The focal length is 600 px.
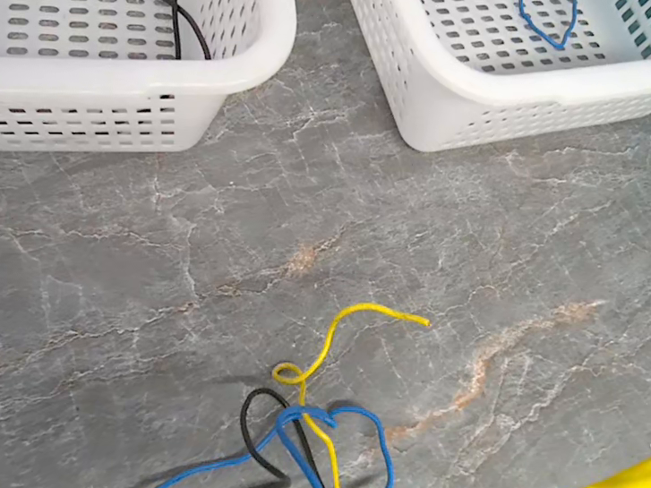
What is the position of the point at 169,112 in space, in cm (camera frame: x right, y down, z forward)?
(-7.1, -5.5, 27.9)

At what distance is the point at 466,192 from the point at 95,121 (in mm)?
217

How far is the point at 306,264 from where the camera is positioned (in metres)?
0.332

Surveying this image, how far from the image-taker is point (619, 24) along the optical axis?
17.66 inches

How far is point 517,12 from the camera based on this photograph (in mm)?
441

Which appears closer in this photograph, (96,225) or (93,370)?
(93,370)

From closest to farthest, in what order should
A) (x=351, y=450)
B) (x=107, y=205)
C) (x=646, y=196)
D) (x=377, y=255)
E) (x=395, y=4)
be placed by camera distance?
1. (x=395, y=4)
2. (x=351, y=450)
3. (x=107, y=205)
4. (x=377, y=255)
5. (x=646, y=196)

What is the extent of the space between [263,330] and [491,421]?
13.0 centimetres

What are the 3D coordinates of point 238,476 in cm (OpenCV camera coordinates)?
(-4.1, 10.4, 28.0)

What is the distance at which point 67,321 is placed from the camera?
292mm

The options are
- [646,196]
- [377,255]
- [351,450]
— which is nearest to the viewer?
[351,450]

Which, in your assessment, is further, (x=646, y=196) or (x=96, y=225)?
(x=646, y=196)

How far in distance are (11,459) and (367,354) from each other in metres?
0.175

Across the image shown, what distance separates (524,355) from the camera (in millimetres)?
339

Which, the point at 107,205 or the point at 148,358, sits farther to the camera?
the point at 107,205

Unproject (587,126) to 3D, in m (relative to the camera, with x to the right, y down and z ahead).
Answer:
(0.181, -0.074, 0.422)

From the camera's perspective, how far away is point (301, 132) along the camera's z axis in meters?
0.367

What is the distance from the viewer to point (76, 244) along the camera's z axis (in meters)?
0.309

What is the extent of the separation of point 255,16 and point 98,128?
89 mm

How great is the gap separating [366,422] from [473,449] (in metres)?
0.058

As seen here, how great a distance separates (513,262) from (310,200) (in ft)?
0.416

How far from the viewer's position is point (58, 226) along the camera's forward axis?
1.018ft

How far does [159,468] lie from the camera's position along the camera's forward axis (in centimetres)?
27.4
